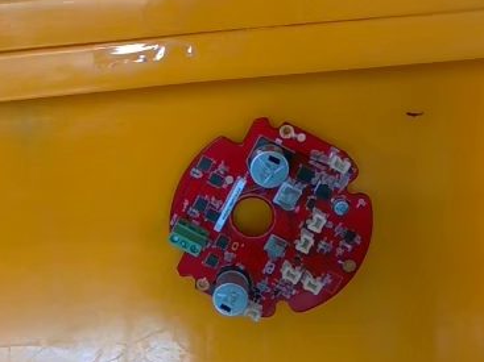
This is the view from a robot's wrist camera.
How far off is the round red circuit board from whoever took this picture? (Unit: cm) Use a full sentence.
The estimated depth of the round red circuit board from the camera is 23.5 cm.
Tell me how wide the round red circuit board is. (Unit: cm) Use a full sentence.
A gripper closing on the round red circuit board needs an opening of about 9.1 cm.
